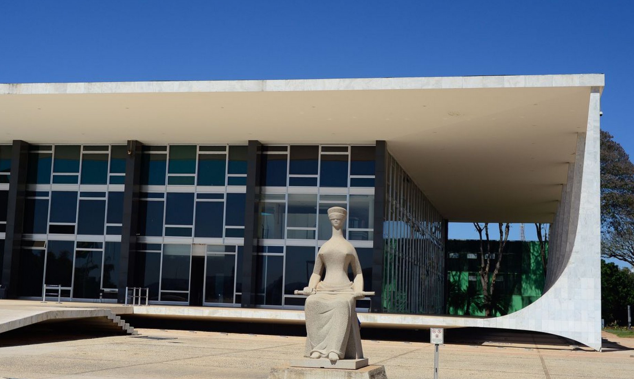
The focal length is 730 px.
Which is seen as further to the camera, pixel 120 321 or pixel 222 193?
pixel 222 193

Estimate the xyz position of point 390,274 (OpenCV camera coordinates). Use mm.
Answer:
(2884, 3328, 28485)

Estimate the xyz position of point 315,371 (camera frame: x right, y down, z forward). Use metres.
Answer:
(-0.02, 2.34, 9.31)

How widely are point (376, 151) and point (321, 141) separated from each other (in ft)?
6.85

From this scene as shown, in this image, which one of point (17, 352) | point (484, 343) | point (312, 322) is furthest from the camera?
point (484, 343)

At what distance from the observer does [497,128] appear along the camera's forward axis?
24.1 meters

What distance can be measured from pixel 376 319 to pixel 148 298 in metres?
10.1

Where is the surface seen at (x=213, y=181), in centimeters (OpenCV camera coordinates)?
(-403, -31, 2817)

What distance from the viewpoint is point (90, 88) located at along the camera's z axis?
72.3ft

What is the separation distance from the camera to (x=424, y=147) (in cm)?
2755

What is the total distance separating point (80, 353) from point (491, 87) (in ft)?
40.6

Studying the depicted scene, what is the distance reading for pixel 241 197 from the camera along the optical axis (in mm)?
27831

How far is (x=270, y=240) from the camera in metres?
27.4

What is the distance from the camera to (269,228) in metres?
27.5

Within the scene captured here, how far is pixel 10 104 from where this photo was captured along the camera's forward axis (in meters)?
23.7

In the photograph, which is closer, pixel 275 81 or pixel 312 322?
pixel 312 322

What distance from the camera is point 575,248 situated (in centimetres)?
2146

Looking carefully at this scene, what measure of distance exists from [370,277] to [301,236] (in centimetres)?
306

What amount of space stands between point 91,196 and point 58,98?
7.09m

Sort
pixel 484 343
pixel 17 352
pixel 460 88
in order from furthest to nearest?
pixel 484 343 > pixel 460 88 > pixel 17 352

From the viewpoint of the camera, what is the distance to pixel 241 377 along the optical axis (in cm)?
1157

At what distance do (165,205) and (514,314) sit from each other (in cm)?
1396

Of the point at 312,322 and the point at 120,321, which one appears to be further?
the point at 120,321
